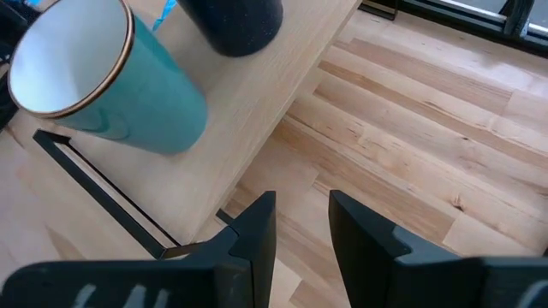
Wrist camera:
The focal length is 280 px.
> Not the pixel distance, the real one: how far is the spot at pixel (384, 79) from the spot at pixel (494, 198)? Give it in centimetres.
20.7
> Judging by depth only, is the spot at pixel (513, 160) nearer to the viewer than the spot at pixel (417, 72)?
yep
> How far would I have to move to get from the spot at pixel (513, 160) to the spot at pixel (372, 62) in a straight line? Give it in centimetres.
22.0
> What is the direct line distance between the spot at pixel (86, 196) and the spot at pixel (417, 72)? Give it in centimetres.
56.3
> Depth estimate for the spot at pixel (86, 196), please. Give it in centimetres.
46.6
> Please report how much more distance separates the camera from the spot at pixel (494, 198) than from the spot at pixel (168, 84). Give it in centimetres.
12.6
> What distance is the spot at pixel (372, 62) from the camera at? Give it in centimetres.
41.4
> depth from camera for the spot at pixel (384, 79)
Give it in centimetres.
40.3
